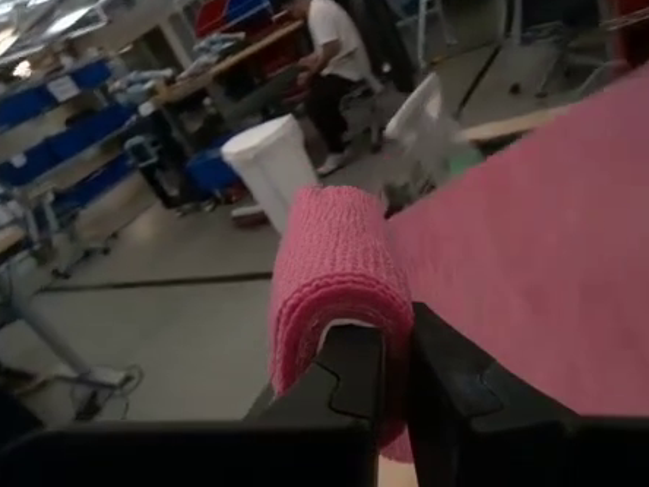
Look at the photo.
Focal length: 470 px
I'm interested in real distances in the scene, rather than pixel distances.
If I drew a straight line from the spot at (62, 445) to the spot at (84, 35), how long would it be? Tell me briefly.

About 6.44 meters.

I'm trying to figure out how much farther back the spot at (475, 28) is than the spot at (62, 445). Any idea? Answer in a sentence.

Depth difference is 4.39 meters.

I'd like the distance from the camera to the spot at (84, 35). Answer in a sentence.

It's about 5.40 meters away.

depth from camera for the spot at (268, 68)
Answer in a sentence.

The depth is 3.71 meters.

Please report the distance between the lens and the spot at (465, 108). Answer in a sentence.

I'd estimate 3.26 meters.

